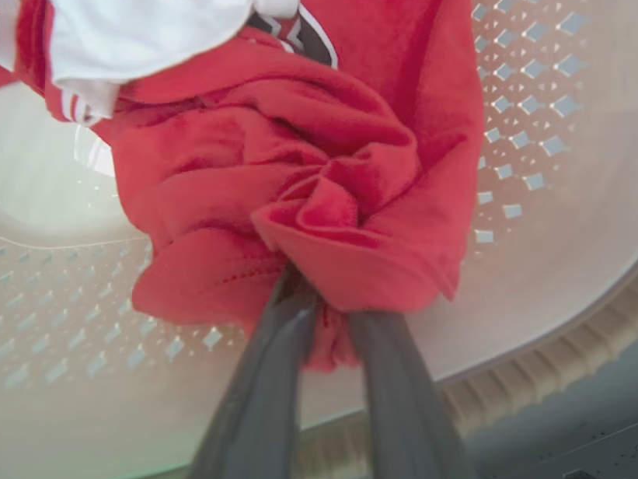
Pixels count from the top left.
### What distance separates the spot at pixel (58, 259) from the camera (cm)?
19.7

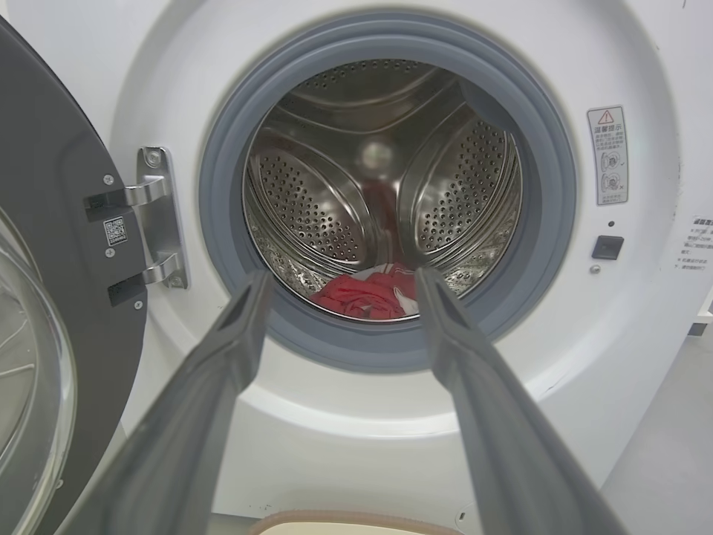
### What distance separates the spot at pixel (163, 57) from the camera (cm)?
28.0

